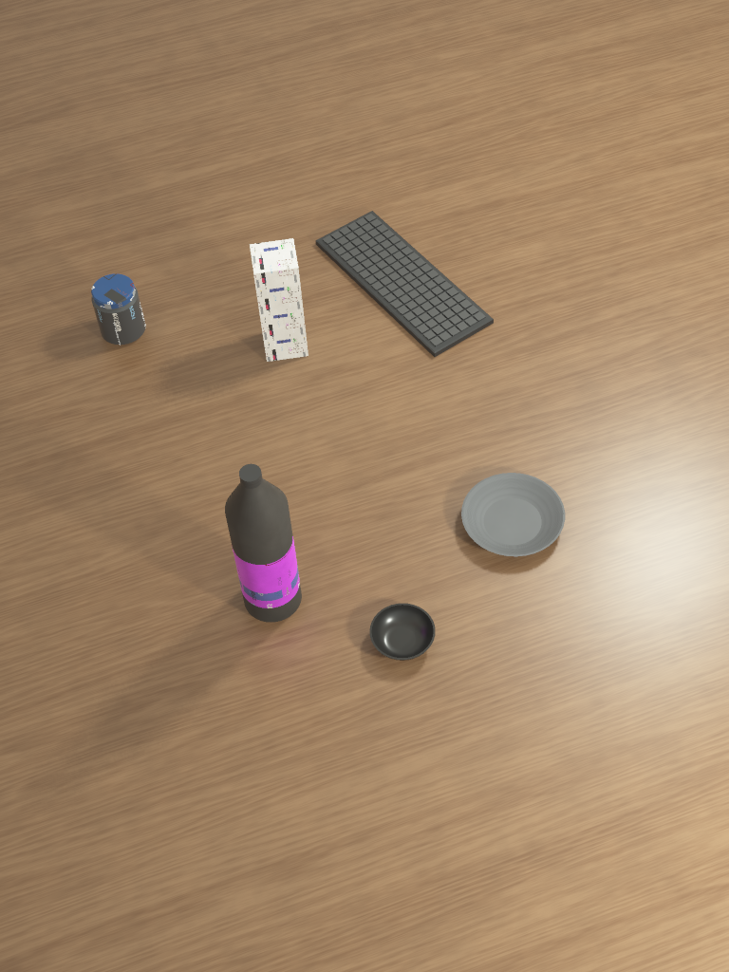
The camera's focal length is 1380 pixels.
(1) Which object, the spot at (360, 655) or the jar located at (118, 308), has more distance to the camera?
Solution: My answer is the jar located at (118, 308).
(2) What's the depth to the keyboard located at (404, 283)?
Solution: I'd say 2.45 metres.
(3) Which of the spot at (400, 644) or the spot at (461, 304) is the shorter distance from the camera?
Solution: That would be the spot at (400, 644).
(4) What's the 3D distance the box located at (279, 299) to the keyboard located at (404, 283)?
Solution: Straight line: 0.29 metres.
